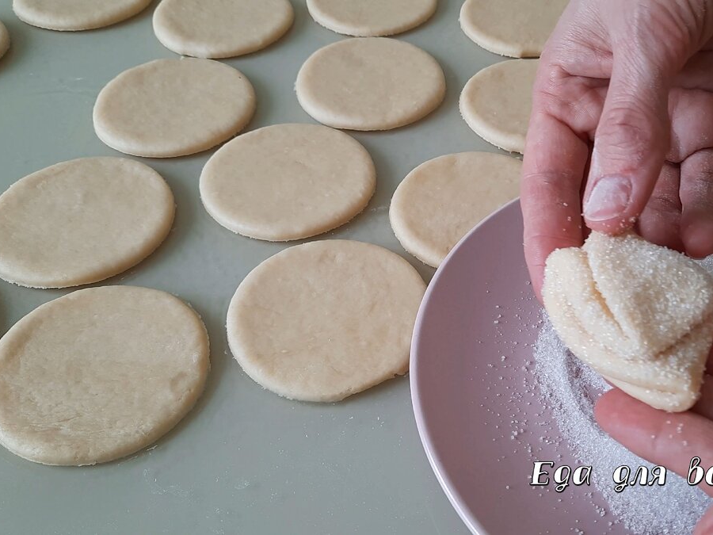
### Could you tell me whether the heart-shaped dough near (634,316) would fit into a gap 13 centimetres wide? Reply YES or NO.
YES

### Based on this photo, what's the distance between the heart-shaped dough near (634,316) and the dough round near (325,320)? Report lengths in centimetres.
13 centimetres

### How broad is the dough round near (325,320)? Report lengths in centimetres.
8 centimetres

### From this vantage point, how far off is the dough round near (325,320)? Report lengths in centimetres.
40 centimetres

